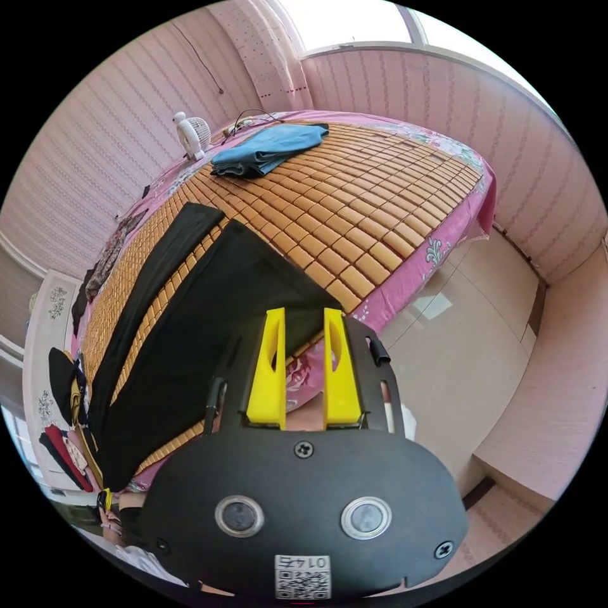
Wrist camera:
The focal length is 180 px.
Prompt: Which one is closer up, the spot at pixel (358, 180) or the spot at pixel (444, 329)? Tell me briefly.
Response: The spot at pixel (358, 180) is closer.

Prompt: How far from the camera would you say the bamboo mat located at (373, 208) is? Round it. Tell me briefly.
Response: Approximately 20 centimetres.

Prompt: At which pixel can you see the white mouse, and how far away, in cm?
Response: I can't answer that: there isn't a white mouse in the photo.

